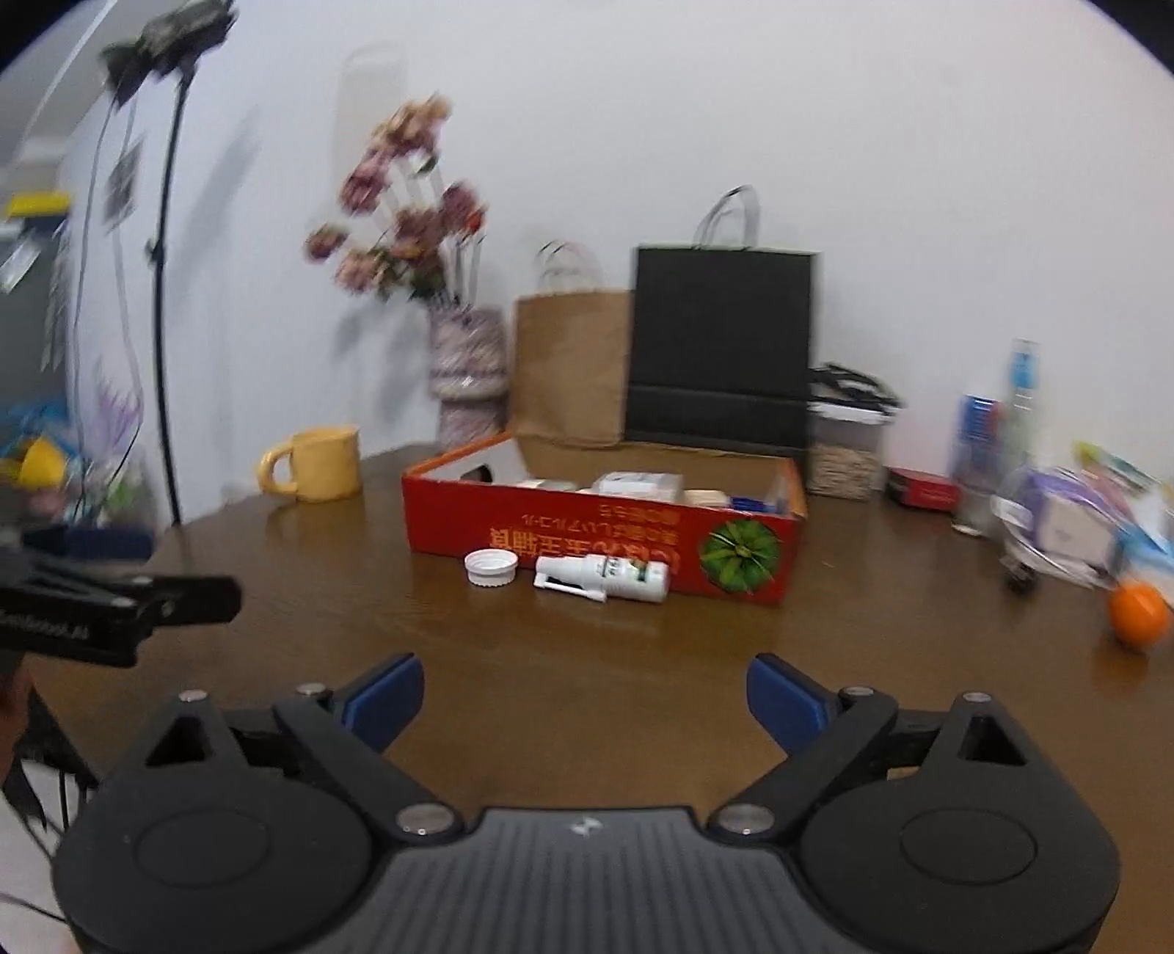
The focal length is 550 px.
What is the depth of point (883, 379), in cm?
71.1
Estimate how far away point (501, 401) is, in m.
0.883
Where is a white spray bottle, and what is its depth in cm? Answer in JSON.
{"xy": [604, 574], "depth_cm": 39.6}
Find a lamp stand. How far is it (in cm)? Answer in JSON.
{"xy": [158, 293], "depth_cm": 73.7}
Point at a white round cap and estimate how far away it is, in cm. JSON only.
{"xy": [490, 567], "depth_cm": 41.7}
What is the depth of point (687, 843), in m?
0.052
